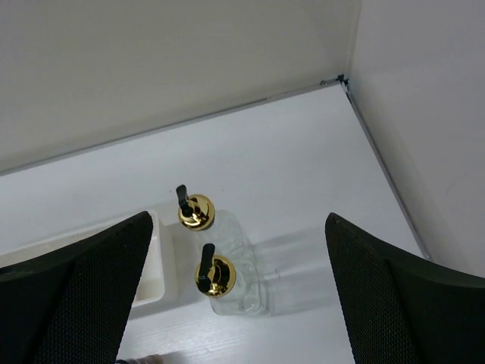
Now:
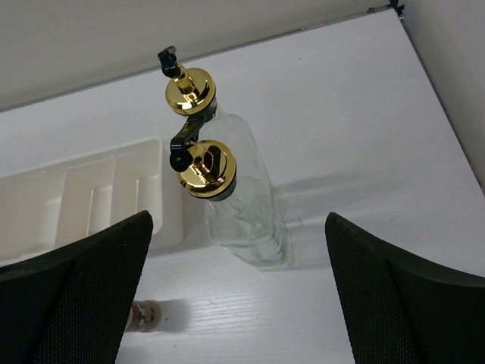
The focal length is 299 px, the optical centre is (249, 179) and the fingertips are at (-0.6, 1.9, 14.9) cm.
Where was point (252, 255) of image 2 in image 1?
[239, 307]
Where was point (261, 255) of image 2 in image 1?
[247, 306]
